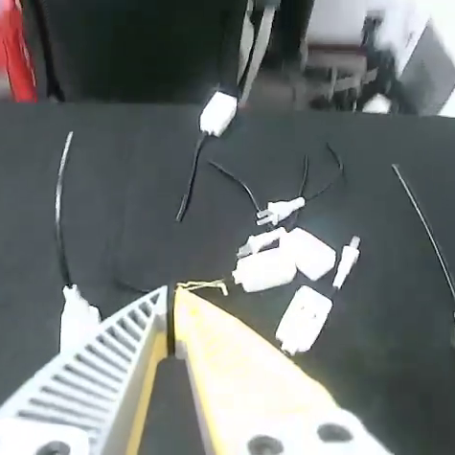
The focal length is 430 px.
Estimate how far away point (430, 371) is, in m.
0.371
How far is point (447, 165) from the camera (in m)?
0.511
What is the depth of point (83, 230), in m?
0.440
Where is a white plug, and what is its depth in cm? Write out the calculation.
Position in the image: (218, 112)
Opposite edges: (205, 106), (230, 122)
Apparent size = √((230 − 205)² + (122 − 106)²) = 30 px
True size ≈ 3.7 cm
Depth = focal length × true size / apparent size = 430 × 3.7 / 30 = 53.0 cm
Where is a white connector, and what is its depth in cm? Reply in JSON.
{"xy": [278, 210], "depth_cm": 45.6}
